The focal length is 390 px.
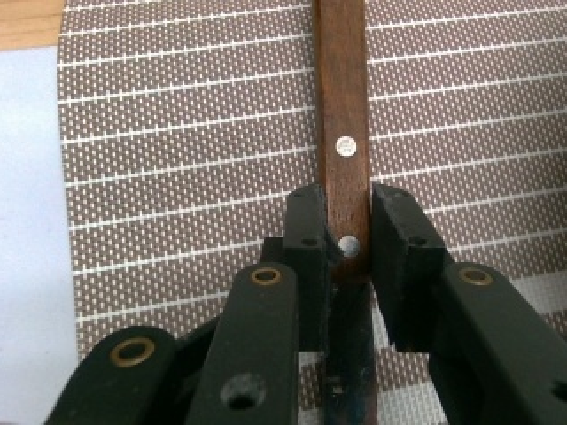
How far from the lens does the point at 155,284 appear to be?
114mm

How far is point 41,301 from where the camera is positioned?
11.3 cm

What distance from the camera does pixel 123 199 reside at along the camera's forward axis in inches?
4.69

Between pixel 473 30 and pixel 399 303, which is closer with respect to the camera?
pixel 399 303

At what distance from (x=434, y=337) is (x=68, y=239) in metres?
0.104

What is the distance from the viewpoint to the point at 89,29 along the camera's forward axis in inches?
5.25

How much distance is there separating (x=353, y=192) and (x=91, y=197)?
3.11 inches

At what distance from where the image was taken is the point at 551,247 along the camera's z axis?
0.373 feet

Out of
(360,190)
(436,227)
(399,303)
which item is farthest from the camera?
(436,227)

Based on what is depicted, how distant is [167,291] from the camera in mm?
113

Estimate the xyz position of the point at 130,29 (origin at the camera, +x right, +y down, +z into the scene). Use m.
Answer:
(-0.051, -0.062, 0.133)

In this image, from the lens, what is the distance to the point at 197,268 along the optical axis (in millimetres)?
114

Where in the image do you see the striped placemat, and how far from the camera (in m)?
[201,133], 0.123 m

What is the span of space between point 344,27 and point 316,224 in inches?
2.24

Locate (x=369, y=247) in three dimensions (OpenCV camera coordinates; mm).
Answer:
(22, 9, 96)

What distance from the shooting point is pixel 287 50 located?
13.0 cm

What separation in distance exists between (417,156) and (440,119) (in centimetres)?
1.6

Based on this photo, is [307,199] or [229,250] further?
[229,250]
